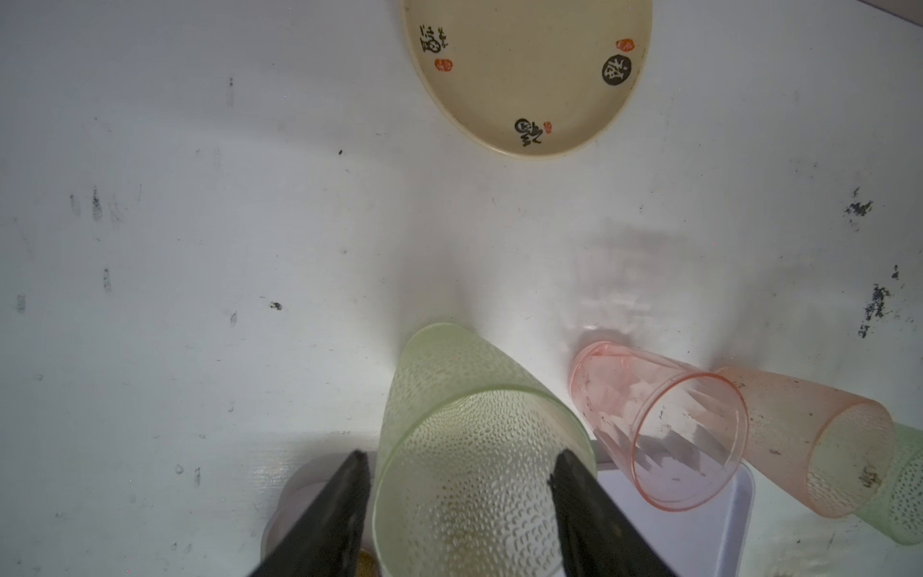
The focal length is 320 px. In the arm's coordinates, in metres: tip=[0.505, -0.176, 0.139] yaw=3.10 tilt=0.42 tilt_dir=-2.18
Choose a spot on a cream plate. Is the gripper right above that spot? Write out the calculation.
Cream plate: at (527, 68)
Where the gripper would land: (416, 343)
Error right in the picture ≈ 0.070 m
Error up in the picture ≈ 0.160 m
Picture right, in the arm's axes = (cos(yaw), sin(yaw)) = (cos(3.10), sin(3.10)) = (-0.999, 0.042)
Picture up, in the arm's axes = (-sin(yaw), cos(yaw)) = (-0.042, -0.999)
Move = error right * picture right + error up * picture up = 0.070 * (-0.999, 0.042) + 0.160 * (-0.042, -0.999) = (-0.077, -0.157) m
Target = tip + move = (0.505, -0.176) + (-0.077, -0.157) = (0.428, -0.333) m
Length of the move = sqrt((-0.077)^2 + (-0.157)^2) = 0.175 m
Lined up (within 0.02 m)? 0.175 >= 0.02, so no
